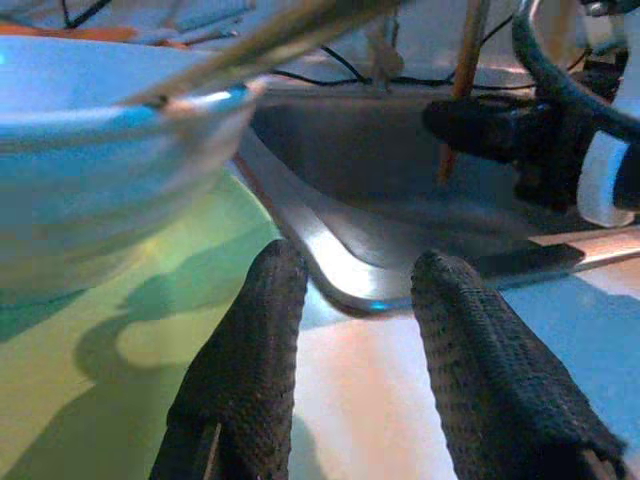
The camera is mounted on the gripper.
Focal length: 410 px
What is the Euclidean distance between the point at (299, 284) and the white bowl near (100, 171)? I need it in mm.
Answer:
47 millimeters
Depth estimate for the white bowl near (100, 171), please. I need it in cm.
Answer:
7.6 centimeters
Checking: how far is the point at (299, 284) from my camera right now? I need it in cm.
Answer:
9.2 centimeters
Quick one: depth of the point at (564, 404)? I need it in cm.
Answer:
5.5 centimeters
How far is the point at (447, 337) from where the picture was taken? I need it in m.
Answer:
0.074 meters
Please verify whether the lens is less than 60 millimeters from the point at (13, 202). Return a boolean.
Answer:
false
